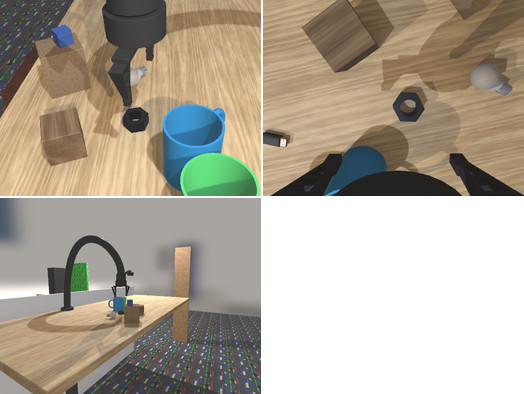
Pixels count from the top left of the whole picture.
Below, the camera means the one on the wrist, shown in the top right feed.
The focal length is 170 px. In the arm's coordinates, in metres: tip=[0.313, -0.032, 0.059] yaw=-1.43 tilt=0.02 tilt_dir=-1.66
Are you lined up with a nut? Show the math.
Nut: pixel (411, 114)
Where the gripper would land: (393, 117)
Gap right in the image ≈ 0.025 m
Gap up in the image ≈ 0.009 m
Image right, in the arm's axes = (cos(yaw), sin(yaw)) = (cos(-1.43), sin(-1.43)) = (0.140, -0.990)
Image up, in the arm's axes = (-sin(yaw), cos(yaw)) = (0.990, 0.140)
Move = gap right * image right + gap up * image up = 0.025 * (0.140, -0.990) + 0.009 * (0.990, 0.140) = (0.012, -0.023) m
Target = tip + move = (0.313, -0.032) + (0.012, -0.023) = (0.325, -0.055) m
Distance to move = sqrt(0.012^2 + (-0.023)^2) = 0.026 m
Lined up (within 0.02 m)? 0.026 >= 0.02, so no
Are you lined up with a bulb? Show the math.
Bulb: pixel (489, 79)
Where the gripper would land: (393, 117)
Gap right in the image ≈ 0.121 m
Gap up in the image ≈ 0.061 m
Image right, in the arm's axes = (cos(yaw), sin(yaw)) = (cos(-1.43), sin(-1.43)) = (0.140, -0.990)
Image up, in the arm's axes = (-sin(yaw), cos(yaw)) = (0.990, 0.140)
Move = gap right * image right + gap up * image up = 0.121 * (0.140, -0.990) + 0.061 * (0.990, 0.140) = (0.077, -0.111) m
Target = tip + move = (0.313, -0.032) + (0.077, -0.111) = (0.390, -0.143) m
Distance to move = sqrt(0.077^2 + (-0.111)^2) = 0.135 m
Lined up (within 0.02 m)? 0.135 >= 0.02, so no
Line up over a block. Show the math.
Block: pixel (340, 36)
Where the gripper would land: (393, 117)
Gap right in the image ≈ -0.056 m
Gap up in the image ≈ 0.110 m
Image right, in the arm's axes = (cos(yaw), sin(yaw)) = (cos(-1.43), sin(-1.43)) = (0.140, -0.990)
Image up, in the arm's axes = (-sin(yaw), cos(yaw)) = (0.990, 0.140)
Move = gap right * image right + gap up * image up = -0.056 * (0.140, -0.990) + 0.110 * (0.990, 0.140) = (0.101, 0.071) m
Target = tip + move = (0.313, -0.032) + (0.101, 0.071) = (0.414, 0.039) m
Distance to move = sqrt(0.101^2 + 0.071^2) = 0.123 m
Lined up before moving (within 0.02 m)? 0.123 >= 0.02, so no
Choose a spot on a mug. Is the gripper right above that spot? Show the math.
Mug: pixel (356, 167)
Where the gripper would land: (393, 117)
Gap right in the image ≈ -0.047 m
Gap up in the image ≈ -0.046 m
Image right, in the arm's axes = (cos(yaw), sin(yaw)) = (cos(-1.43), sin(-1.43)) = (0.140, -0.990)
Image up, in the arm's axes = (-sin(yaw), cos(yaw)) = (0.990, 0.140)
Move = gap right * image right + gap up * image up = -0.047 * (0.140, -0.990) + (-0.046) * (0.990, 0.140) = (-0.052, 0.040) m
Target = tip + move = (0.313, -0.032) + (-0.052, 0.040) = (0.261, 0.008) m
Distance to move = sqrt((-0.052)^2 + 0.040^2) = 0.066 m
Lined up (within 0.02 m)? 0.066 >= 0.02, so no
